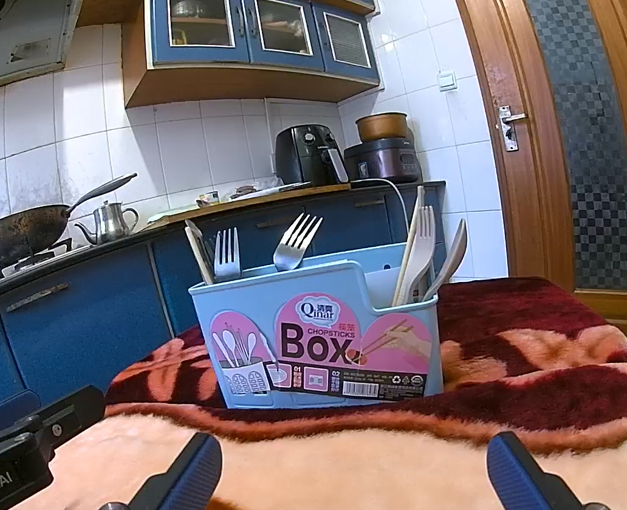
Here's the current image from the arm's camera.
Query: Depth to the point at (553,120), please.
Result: Approx. 42.7in
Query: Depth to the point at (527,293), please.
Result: Approx. 16.7in
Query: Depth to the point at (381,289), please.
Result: Approx. 11.8in
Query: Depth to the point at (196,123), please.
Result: Approx. 54.9in
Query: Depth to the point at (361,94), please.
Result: Approx. 69.8in
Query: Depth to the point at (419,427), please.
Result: Approx. 8.2in
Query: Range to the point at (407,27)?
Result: Approx. 58.6in
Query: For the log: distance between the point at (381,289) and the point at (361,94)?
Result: Approx. 67.5in
